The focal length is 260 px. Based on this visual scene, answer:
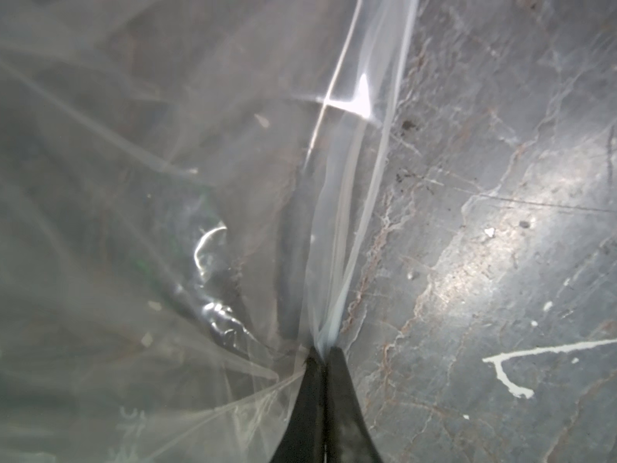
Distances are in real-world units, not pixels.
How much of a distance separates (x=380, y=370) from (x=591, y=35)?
0.116 meters

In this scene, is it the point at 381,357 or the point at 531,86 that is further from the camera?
the point at 381,357

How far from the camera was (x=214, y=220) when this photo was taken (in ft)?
0.283

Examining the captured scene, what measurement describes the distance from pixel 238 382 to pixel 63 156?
0.093m

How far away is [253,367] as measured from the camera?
10.0cm

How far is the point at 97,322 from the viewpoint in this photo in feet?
0.331

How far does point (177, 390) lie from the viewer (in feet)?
0.351

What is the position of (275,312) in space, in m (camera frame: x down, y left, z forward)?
(0.027, 0.011, 0.093)

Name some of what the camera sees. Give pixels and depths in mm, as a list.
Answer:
- empty zipper bag (118, 240): 92 mm

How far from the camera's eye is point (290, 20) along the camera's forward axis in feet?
0.228

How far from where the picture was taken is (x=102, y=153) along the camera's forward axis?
0.085 metres

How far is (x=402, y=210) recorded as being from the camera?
0.080 meters

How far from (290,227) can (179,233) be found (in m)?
0.037

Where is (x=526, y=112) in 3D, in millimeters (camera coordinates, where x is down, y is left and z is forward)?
(-33, -64, 69)

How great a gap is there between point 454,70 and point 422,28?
0.046ft

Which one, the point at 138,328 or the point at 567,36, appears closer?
the point at 567,36

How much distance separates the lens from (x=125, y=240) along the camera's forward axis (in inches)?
3.61
